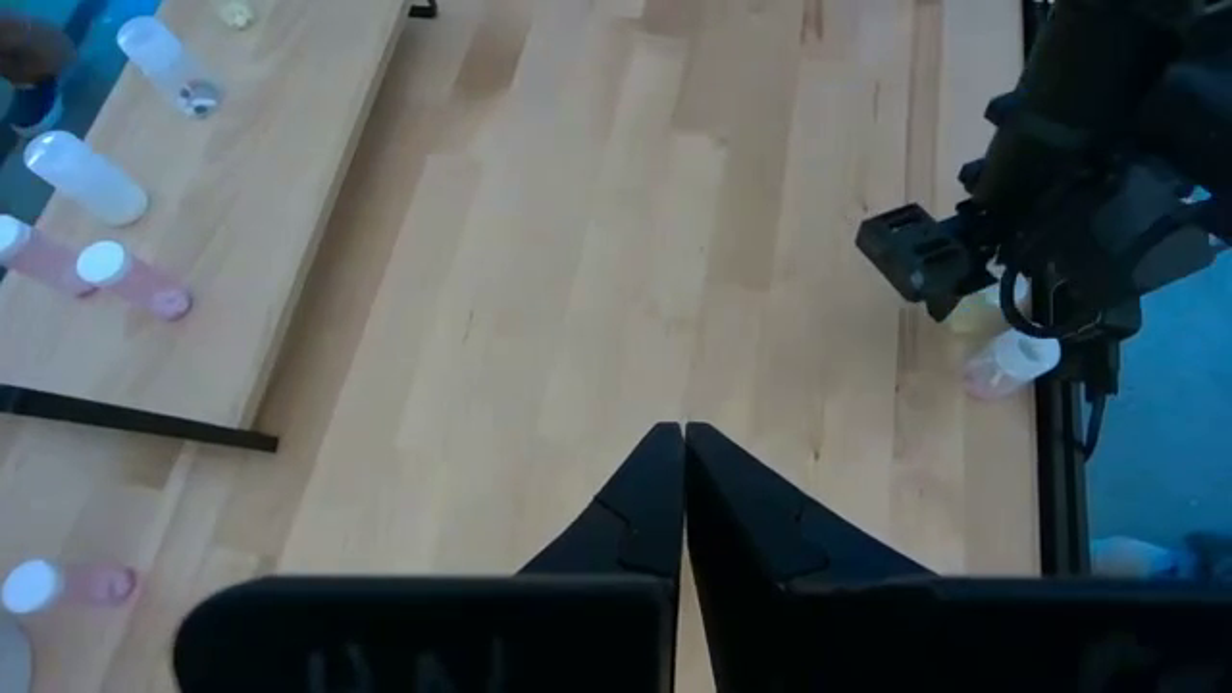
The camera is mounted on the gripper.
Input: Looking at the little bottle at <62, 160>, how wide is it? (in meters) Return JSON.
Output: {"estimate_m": 0.033}
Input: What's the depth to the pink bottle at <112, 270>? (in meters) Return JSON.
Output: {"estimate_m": 0.351}
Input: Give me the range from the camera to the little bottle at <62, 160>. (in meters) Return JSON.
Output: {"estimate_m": 0.382}
